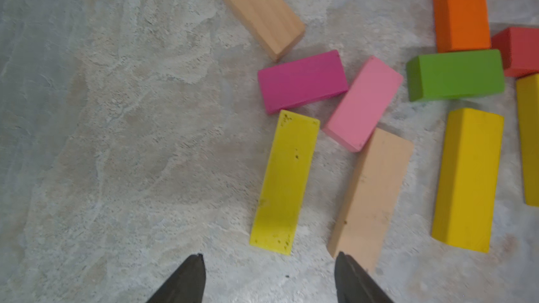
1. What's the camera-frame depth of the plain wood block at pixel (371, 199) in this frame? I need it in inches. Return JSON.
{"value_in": 5.5}
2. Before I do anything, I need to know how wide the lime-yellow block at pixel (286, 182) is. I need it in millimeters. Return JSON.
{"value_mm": 28}
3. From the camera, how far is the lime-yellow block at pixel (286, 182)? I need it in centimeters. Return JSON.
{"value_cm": 14.0}
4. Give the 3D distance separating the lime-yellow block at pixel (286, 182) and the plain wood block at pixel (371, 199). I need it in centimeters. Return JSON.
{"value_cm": 5.7}
